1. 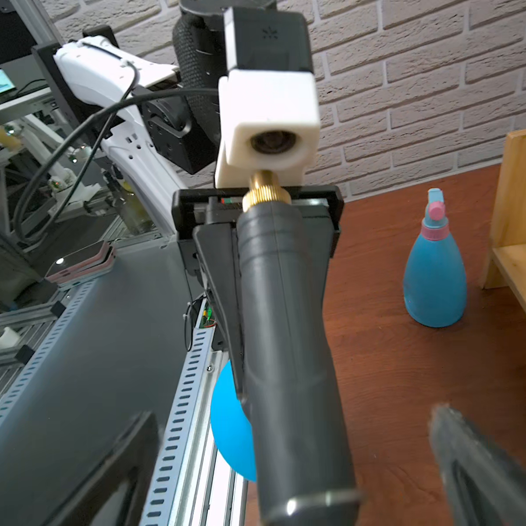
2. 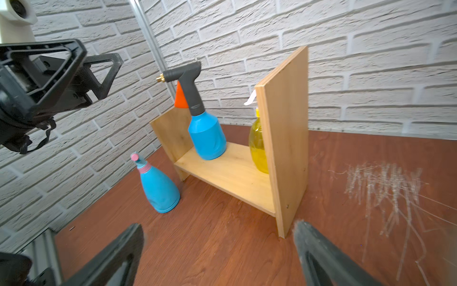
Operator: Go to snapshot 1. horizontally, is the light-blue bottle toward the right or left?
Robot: right
